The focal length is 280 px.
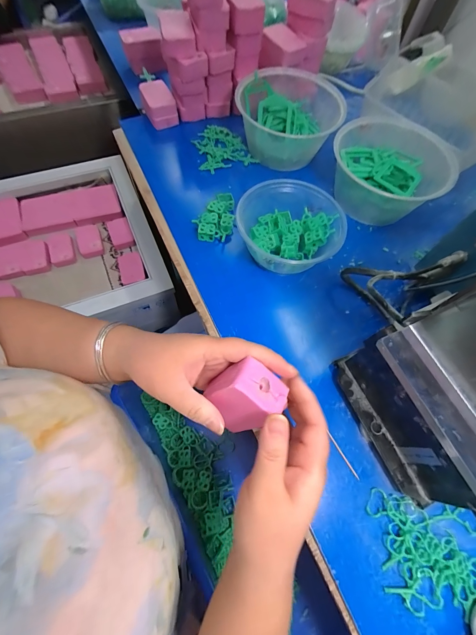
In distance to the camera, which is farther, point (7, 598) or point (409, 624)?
point (409, 624)

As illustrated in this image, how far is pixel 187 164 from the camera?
0.473 metres

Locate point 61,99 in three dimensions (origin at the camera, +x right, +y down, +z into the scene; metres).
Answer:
(-0.422, -0.522, 0.678)

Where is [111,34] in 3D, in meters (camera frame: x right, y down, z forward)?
(-0.271, -0.607, 0.607)

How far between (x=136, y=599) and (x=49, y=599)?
0.162ft

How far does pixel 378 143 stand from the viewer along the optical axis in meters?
0.433

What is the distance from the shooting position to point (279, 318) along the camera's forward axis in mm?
450

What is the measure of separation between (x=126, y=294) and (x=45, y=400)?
34.3cm

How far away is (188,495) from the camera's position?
392 millimetres

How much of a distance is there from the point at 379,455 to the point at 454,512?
0.081 m

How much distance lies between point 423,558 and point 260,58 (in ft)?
2.241

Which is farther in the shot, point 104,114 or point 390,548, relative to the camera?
point 104,114

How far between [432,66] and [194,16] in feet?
1.471

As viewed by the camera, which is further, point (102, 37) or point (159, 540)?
point (102, 37)

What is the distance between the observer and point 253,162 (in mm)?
478

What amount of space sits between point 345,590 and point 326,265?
346 millimetres

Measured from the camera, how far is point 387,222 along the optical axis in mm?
432

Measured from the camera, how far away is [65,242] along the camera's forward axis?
0.603 m

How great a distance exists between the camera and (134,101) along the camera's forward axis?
1.740 ft

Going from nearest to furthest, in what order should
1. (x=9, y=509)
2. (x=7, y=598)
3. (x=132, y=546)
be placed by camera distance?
(x=7, y=598) < (x=9, y=509) < (x=132, y=546)

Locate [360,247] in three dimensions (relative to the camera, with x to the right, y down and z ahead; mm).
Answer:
(180, -103, 417)

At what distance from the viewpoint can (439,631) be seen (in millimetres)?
243

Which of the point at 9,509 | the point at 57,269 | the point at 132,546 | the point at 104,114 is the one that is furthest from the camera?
the point at 104,114
